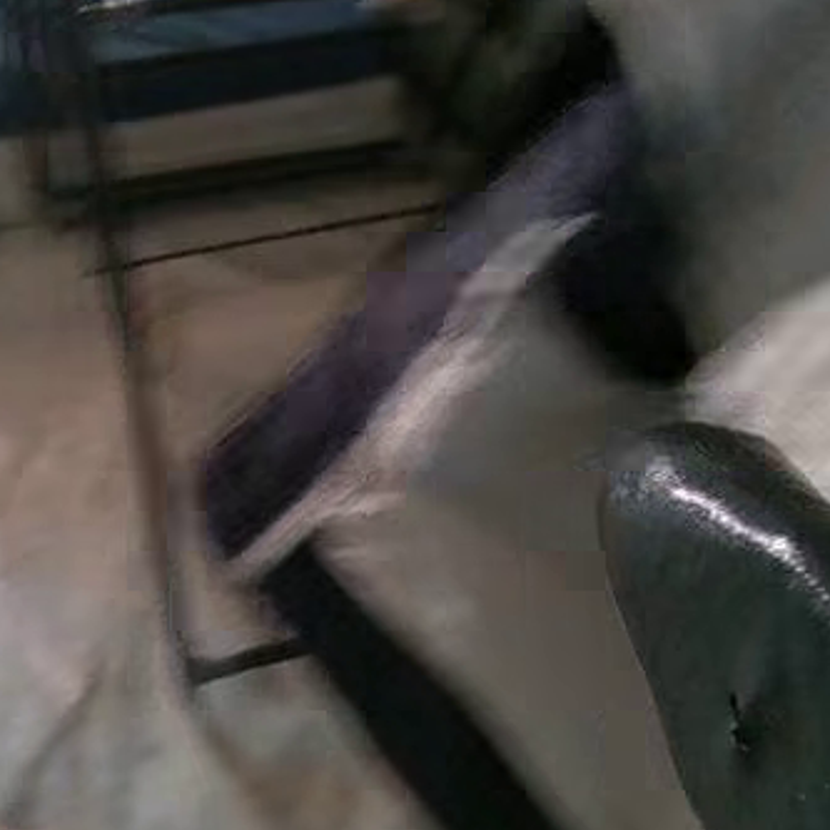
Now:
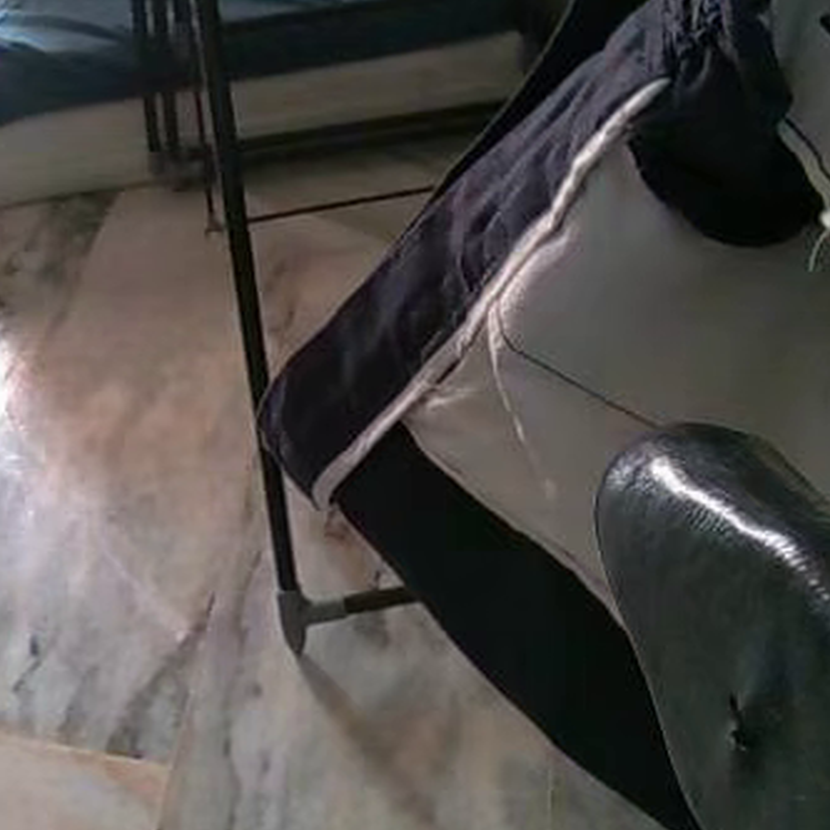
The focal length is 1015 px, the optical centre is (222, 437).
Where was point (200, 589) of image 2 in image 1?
[92, 648]
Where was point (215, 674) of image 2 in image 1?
[110, 737]
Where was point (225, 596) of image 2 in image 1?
[117, 655]
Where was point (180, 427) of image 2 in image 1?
[67, 478]
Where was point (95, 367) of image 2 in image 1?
out of view
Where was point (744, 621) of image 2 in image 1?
on the gripper
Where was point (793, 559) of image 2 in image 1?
on the gripper
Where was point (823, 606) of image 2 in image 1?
on the gripper
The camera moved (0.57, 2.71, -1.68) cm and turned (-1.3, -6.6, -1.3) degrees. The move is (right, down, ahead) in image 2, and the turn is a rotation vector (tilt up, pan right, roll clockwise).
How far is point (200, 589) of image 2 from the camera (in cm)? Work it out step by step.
Same point in image 1: (92, 648)
Lens distortion: small
With the camera's turn undone = (92, 648) rotated by (1.3, 6.6, 1.3) degrees = (206, 621)
Disparity in y = 621 - 589 = 32 px
Pixels from centre = 621 - 437 = 184 px
Depth = (focal length * move down - pixels from centre * move ahead) / disparity = (1015 * 2.71 - 184 * (-1.68)) / 32 = (2750.65 - (-309.12)) / 32 = 3059.77 / 32 = 95.6 cm
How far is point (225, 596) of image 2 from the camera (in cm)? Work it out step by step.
Same point in image 1: (117, 655)
Lens distortion: small
With the camera's turn undone = (117, 655) rotated by (1.3, 6.6, 1.3) degrees = (230, 629)
Disparity in y = 629 - 596 = 33 px
Pixels from centre = 629 - 437 = 192 px
Depth = (focal length * move down - pixels from centre * move ahead) / disparity = (1015 * 2.71 - 192 * (-1.68)) / 33 = (2750.65 - (-322.56)) / 33 = 3073.21 / 33 = 93.1 cm
